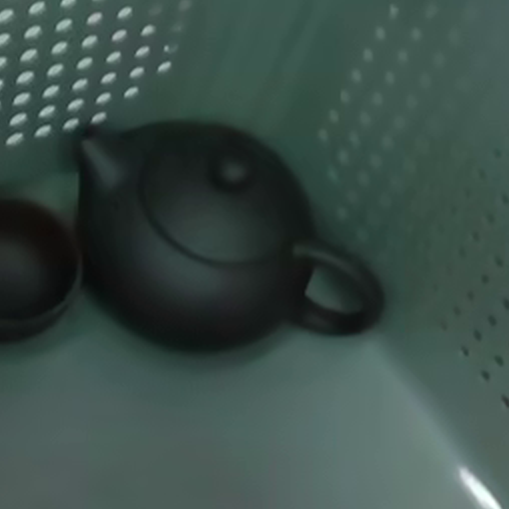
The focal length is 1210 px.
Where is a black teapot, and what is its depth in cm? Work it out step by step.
Location: (205, 253)
Opposite edges: (215, 125), (240, 344)
Size in pixels = √((240 − 215)² + (344 − 125)²) = 220 px
Real size ≈ 7.4 cm
Distance = focal length × real size / size in pixels = 1210 × 7.4 / 220 = 40.7 cm
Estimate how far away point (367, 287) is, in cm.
40.7
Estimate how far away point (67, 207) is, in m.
0.422
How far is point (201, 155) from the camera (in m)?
0.396
